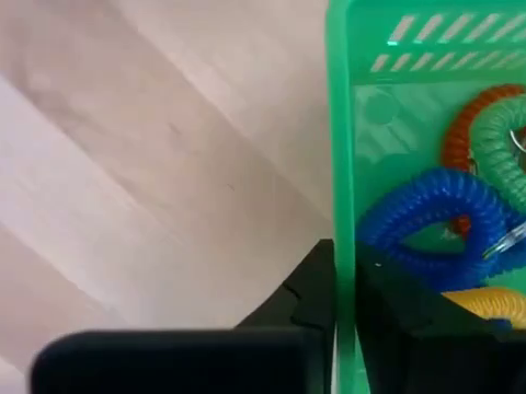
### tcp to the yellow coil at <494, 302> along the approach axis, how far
The forward offset of the yellow coil at <494, 302> from the gripper's fingertips along the gripper's pointing direction is 9 millimeters.

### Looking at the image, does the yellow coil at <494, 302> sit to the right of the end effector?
Yes

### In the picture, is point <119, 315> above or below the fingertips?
Point <119, 315> appears below the fingertips in the picture.

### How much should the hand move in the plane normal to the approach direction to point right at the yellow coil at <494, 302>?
The sideways and vertical offset from the gripper's axis to the yellow coil at <494, 302> is 54 millimeters to the right and 24 millimeters down.

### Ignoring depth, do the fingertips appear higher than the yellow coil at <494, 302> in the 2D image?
Yes.

